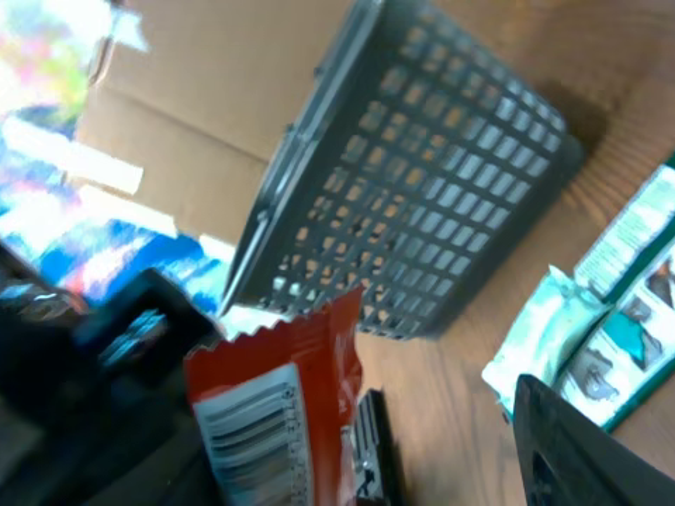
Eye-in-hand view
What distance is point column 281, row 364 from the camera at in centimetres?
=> 7.3 cm.
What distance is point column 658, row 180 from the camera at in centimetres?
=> 36.7 cm.
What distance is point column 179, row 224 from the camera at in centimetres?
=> 96.6 cm.
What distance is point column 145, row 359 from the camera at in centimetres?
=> 13.0 cm.
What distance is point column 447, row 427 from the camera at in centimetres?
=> 51.7 cm.
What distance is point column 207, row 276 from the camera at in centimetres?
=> 103.8 cm.
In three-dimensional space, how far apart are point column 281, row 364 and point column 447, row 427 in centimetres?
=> 49.9 cm.
